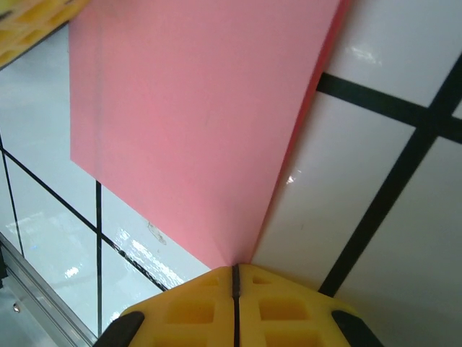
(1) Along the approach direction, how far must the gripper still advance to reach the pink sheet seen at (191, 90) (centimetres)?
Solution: 1.5 cm ahead.
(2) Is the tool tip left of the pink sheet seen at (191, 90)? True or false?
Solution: false
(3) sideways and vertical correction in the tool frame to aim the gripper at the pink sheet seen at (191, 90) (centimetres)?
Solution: It's 1.3 cm to the left and 5.8 cm up in the gripper's frame.
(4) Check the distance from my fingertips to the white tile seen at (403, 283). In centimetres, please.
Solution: approx 4.8 cm
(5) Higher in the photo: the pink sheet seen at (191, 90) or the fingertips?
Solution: The pink sheet seen at (191, 90) is higher in the photo.
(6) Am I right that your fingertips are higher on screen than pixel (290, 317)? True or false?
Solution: True.
